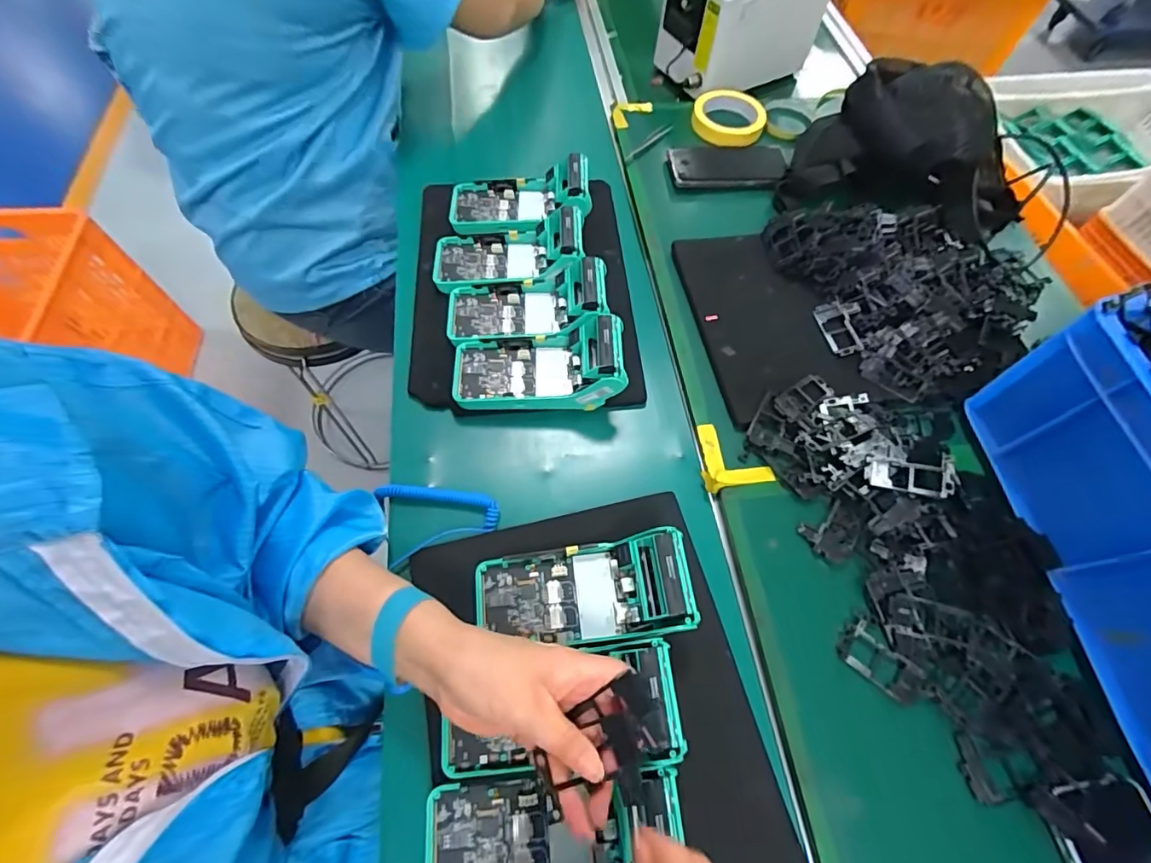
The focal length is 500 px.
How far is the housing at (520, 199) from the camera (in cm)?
59.2
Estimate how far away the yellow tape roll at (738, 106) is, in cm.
70.8
